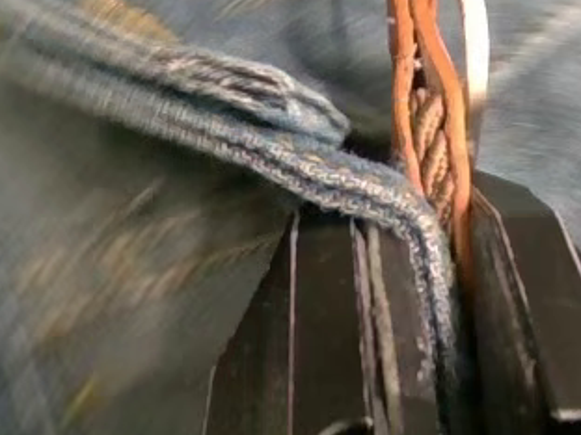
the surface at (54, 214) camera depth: 10.8 cm
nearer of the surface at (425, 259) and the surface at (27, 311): the surface at (425, 259)
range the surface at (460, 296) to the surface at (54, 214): 6.3 cm
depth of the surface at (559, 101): 10.5 cm
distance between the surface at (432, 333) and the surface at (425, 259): 0.8 cm
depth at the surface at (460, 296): 7.1 cm
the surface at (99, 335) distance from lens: 9.7 cm
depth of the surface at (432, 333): 6.8 cm
